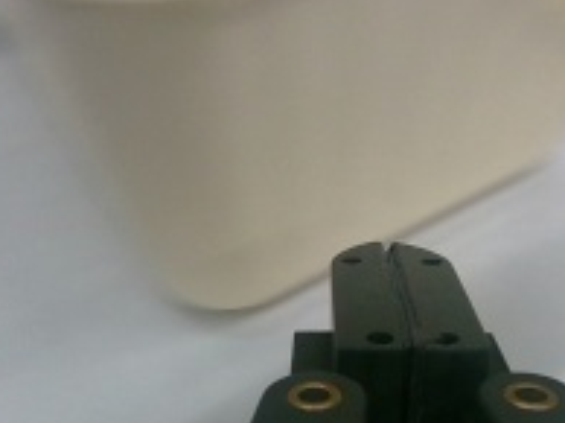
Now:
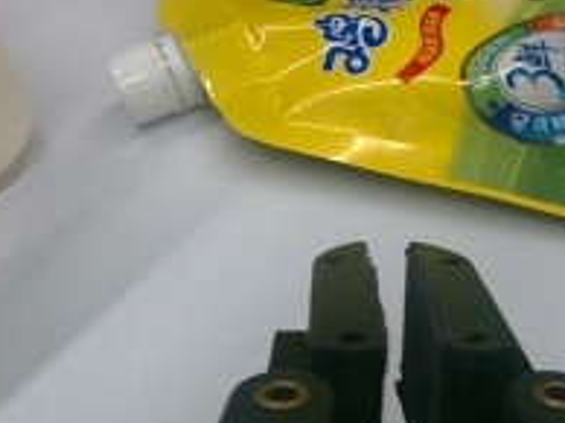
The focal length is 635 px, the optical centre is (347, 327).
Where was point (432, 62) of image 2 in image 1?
out of view
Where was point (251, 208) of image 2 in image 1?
out of view
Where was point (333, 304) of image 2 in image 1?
on the gripper
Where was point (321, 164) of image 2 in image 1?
out of view
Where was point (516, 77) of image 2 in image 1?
out of view
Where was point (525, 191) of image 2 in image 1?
out of view
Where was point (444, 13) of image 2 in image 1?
out of view
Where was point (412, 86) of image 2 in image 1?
out of view
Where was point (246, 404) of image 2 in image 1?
on the gripper
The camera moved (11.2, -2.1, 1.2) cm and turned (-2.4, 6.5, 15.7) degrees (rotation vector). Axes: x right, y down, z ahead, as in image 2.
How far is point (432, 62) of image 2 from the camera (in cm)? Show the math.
Match in image 1: out of view, so can't triangulate
Estimated depth ≈ 16.8 cm
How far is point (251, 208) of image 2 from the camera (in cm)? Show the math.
Match in image 1: out of view, so can't triangulate
Estimated depth ≈ 17.0 cm
